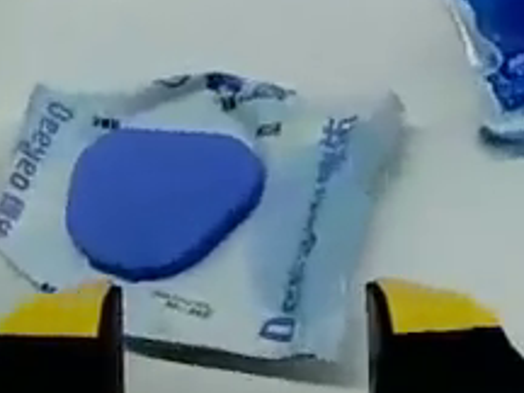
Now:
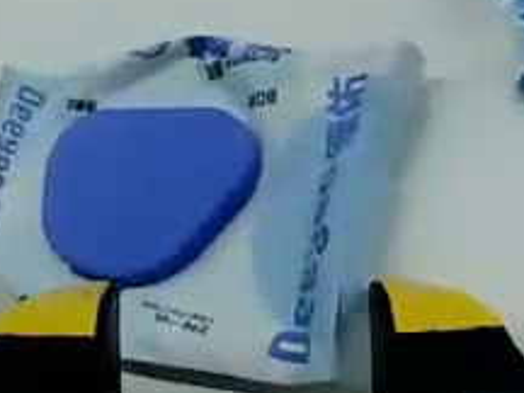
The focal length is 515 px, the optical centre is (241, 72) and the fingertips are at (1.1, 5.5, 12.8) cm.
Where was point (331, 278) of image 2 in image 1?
[315, 276]
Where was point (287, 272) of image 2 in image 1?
[278, 271]
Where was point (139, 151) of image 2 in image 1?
[156, 166]
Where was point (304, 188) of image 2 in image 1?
[298, 205]
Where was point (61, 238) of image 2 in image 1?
[83, 236]
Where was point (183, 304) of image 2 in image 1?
[189, 294]
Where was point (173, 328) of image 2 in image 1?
[180, 313]
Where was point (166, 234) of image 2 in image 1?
[177, 237]
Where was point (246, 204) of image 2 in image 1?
[248, 216]
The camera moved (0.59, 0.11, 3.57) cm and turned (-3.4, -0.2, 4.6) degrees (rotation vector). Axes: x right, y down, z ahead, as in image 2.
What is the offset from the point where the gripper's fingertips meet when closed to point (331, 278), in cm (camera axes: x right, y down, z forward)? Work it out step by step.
In image 1: (315, 276)
Lens distortion: significant, but it mostly cancels in the depth
Corrected for the turn = (315, 276) rotated by (3.4, 0.2, -4.6) degrees = (330, 235)
Disparity in y = 235 - 278 = -43 px
Pixels from centre = 235 - 72 = 163 px
Depth = (focal length × move down - pixels from centre × move ahead) / disparity = (515 × 0.11 - 163 × 3.57) / (-43) = (56.65 - 581.91) / (-43) = -525.26 / (-43) = 12.2 cm
Right of the camera ≈ 2.3 cm
Down from the camera ≈ 5.2 cm
From the fingertips = (right, down, depth) - fingertips = (2.3, 5.2, 12.2) - (1.1, 5.5, 12.8) = (1.2, -0.3, -0.6) cm
Would closing now pinch that exact spot? yes
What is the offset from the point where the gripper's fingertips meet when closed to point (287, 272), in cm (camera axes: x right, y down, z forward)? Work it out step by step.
In image 1: (278, 271)
Lens distortion: significant, but it mostly cancels in the depth
Corrected for the turn = (278, 271) rotated by (3.4, 0.2, -4.6) degrees = (293, 233)
Disparity in y = 233 - 272 = -39 px
Pixels from centre = 233 - 72 = 161 px
Depth = (focal length × move down - pixels from centre × move ahead) / disparity = (515 × 0.11 - 161 × 3.57) / (-39) = (56.65 - 574.77) / (-39) = -518.12 / (-39) = 13.3 cm
Right of the camera ≈ 1.3 cm
Down from the camera ≈ 5.5 cm
From the fingertips = (right, down, depth) - fingertips = (1.3, 5.5, 13.3) - (1.1, 5.5, 12.8) = (0.2, 0.0, 0.5) cm
Would closing now pinch that exact spot? maybe
